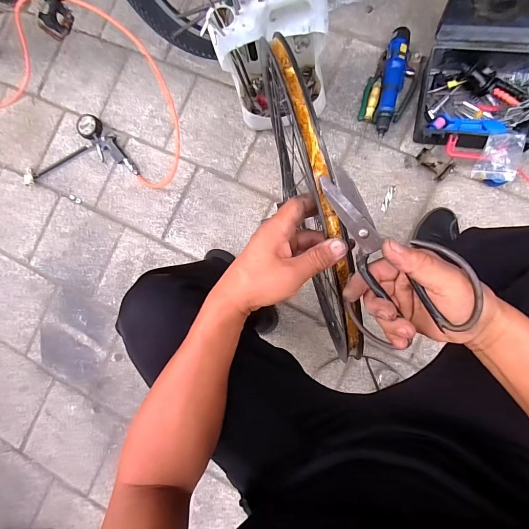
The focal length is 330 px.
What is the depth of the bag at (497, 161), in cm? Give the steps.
Opposite edges: (473, 165), (520, 165)
Real span across the line of sight ≈ 11.4 cm
Apparent span = 520 - 473 = 47 px
Depth = focal length × real span / apparent span = 330 × 11.4 / 47 = 80.0 cm
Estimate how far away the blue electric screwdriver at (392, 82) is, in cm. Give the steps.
Opposite edges: (401, 26), (383, 136)
Real span across the line of sight ≈ 29.2 cm
Apparent span = √((401 - 383)² + (136 - 26)²) = 111 px
Depth = focal length × real span / apparent span = 330 × 29.2 / 111 = 86.8 cm
